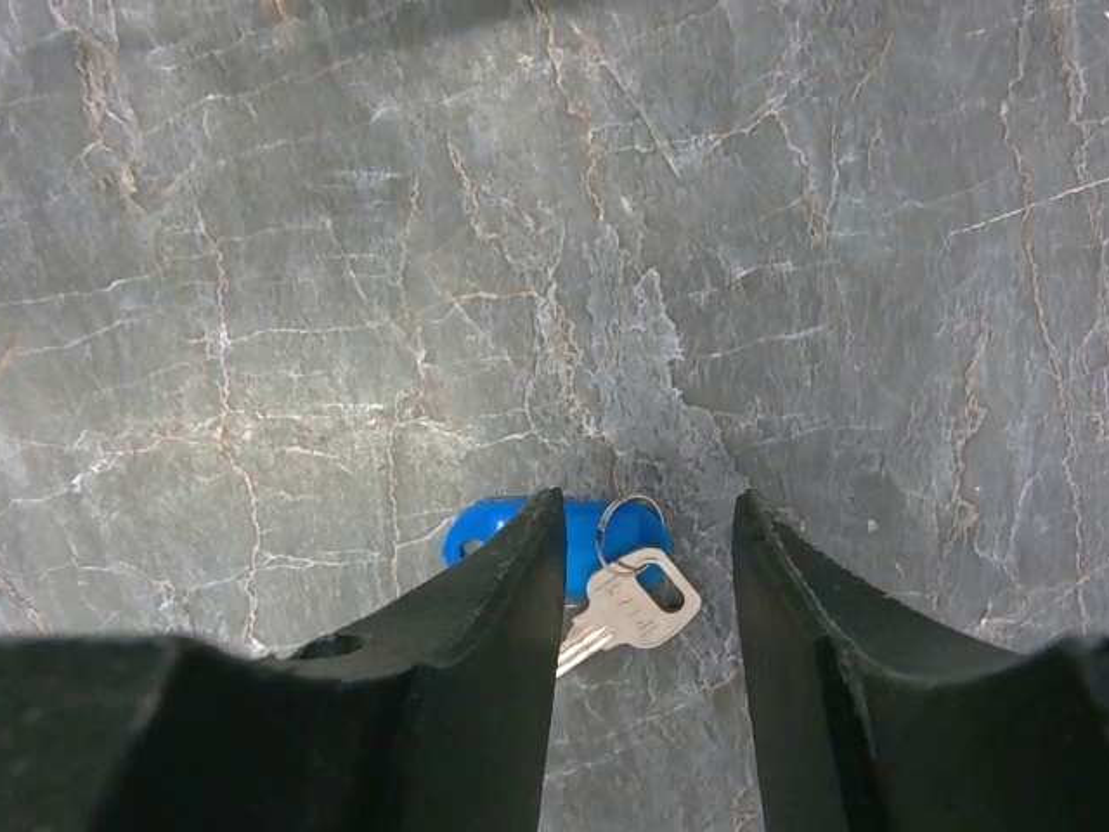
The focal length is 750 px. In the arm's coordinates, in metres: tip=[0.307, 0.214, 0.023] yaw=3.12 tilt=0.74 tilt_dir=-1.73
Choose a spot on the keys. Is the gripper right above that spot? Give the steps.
Keys: pixel (633, 605)
Going straight down, the gripper lands at: (640, 483)
Gap right in the picture ~ -0.002 m
Gap up in the picture ~ -0.027 m
Picture right, in the arm's axes = (cos(yaw), sin(yaw)) = (cos(3.12), sin(3.12)) = (-1.000, 0.022)
Picture up, in the arm's axes = (-sin(yaw), cos(yaw)) = (-0.022, -1.000)
Move = gap right * picture right + gap up * picture up = -0.002 * (-1.000, 0.022) + (-0.027) * (-0.022, -1.000) = (0.003, 0.027) m
Goal = tip + move = (0.307, 0.214) + (0.003, 0.027) = (0.310, 0.241) m
Distance to move = sqrt(0.003**2 + 0.027**2) = 0.027 m
Lined up (within 0.02 m)? 0.027 >= 0.02, so no
